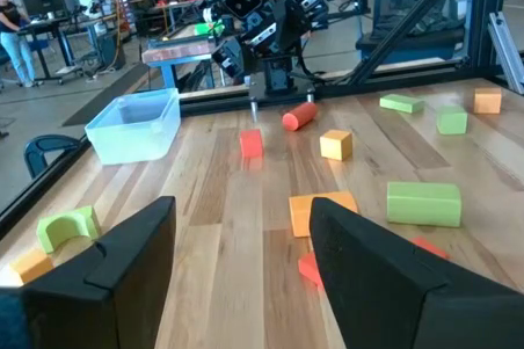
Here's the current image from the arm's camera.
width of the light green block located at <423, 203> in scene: 38 millimetres
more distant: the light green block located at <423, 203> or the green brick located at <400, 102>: the green brick
